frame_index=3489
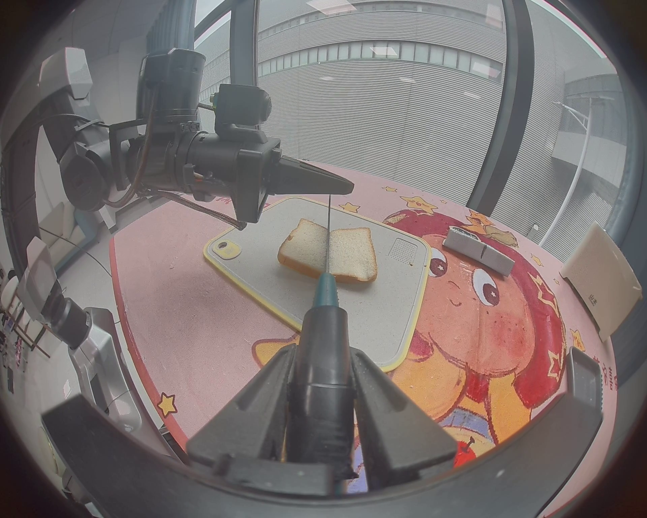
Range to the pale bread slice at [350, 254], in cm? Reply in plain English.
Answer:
In this image, the depth of the pale bread slice at [350, 254] is roughly 17.9 centimetres.
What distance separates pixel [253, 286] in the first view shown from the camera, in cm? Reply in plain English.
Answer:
Pixel [253, 286] in the first view shown has a depth from the camera of 16.4 centimetres.
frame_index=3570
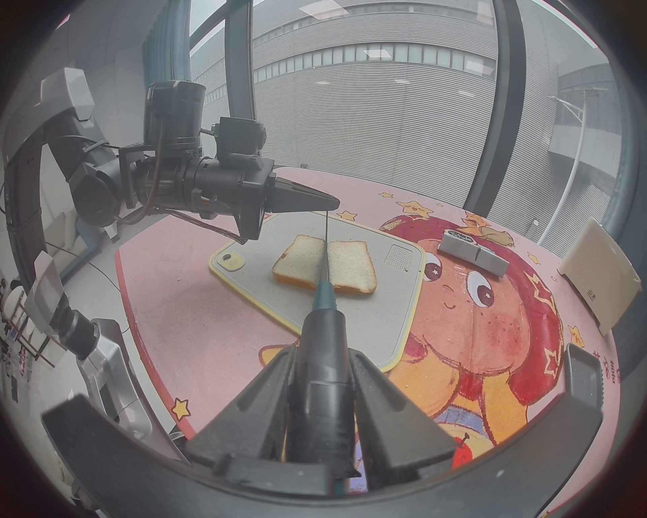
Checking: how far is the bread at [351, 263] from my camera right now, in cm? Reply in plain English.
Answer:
The distance between the lens and the bread at [351, 263] is 19.8 centimetres.
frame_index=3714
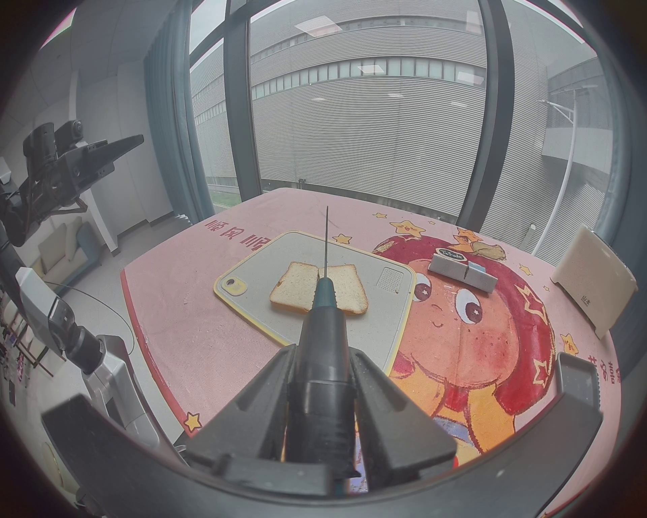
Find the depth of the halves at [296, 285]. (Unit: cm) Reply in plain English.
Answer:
The distance from the camera to the halves at [296, 285] comes out to 22.1 centimetres.
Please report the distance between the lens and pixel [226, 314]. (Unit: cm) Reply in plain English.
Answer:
From where the picture was taken, pixel [226, 314] is about 20.1 centimetres away.
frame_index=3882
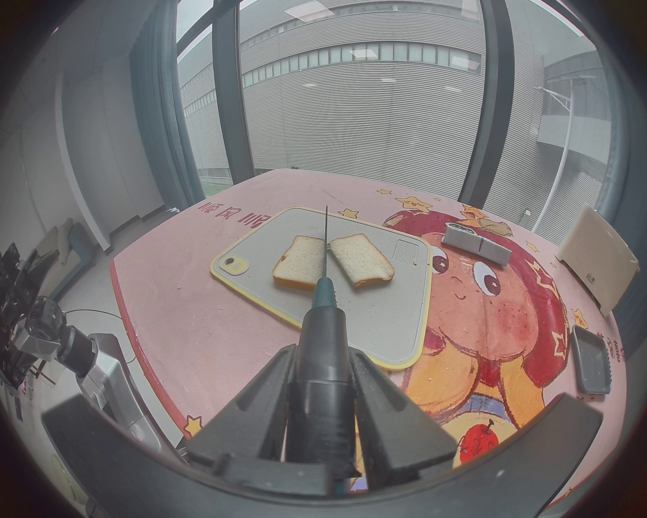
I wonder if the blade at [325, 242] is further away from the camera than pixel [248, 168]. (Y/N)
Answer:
N
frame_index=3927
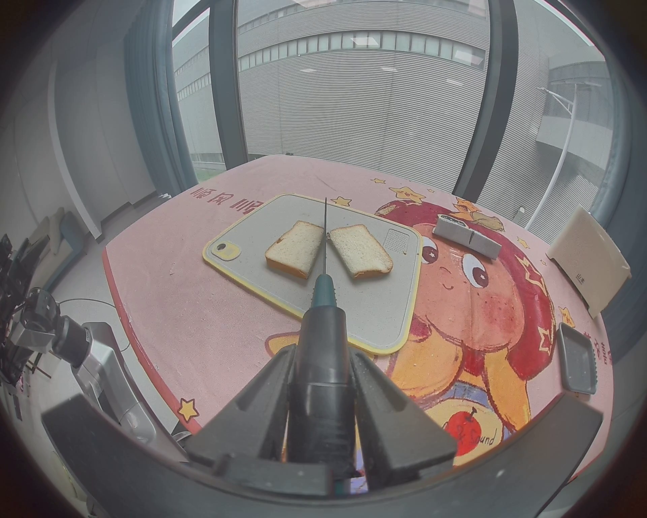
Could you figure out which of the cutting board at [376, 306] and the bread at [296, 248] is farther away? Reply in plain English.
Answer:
Out of the cutting board at [376, 306] and the bread at [296, 248], the one further from the camera is the bread.
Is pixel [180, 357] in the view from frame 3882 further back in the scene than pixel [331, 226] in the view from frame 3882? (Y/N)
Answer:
N
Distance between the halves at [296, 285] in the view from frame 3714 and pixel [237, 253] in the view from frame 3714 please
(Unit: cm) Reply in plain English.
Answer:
The vector from the halves at [296, 285] in the view from frame 3714 to pixel [237, 253] in the view from frame 3714 has a length of 15.6 centimetres.
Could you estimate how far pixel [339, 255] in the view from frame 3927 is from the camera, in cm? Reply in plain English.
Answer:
The camera sees pixel [339, 255] in the view from frame 3927 at a depth of 19.3 centimetres.
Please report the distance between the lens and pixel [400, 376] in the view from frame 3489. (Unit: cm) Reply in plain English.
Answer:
The depth of pixel [400, 376] in the view from frame 3489 is 11.1 centimetres.
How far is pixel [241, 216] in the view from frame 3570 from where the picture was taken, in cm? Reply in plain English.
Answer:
The distance between the lens and pixel [241, 216] in the view from frame 3570 is 13.0 centimetres.
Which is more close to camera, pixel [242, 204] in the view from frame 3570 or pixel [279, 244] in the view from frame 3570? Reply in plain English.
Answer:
In the comparison between pixel [242, 204] in the view from frame 3570 and pixel [279, 244] in the view from frame 3570, the closer to the camera is pixel [242, 204] in the view from frame 3570.
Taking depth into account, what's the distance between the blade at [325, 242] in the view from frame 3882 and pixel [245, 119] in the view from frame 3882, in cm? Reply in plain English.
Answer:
The straight-line distance between the blade at [325, 242] in the view from frame 3882 and pixel [245, 119] in the view from frame 3882 is 135.4 centimetres.
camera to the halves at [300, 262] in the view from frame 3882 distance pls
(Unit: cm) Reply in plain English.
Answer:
The distance from the camera to the halves at [300, 262] in the view from frame 3882 is 19.2 centimetres.
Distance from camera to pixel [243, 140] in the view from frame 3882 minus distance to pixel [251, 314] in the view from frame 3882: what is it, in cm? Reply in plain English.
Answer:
Behind pixel [251, 314] in the view from frame 3882, at a greater camera distance, sits pixel [243, 140] in the view from frame 3882, by 88.6 centimetres.
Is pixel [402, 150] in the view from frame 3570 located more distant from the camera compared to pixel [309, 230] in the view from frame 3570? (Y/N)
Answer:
Y
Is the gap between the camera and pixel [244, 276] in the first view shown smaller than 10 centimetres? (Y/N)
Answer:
N
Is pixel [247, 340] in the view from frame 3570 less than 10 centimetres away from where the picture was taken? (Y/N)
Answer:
N
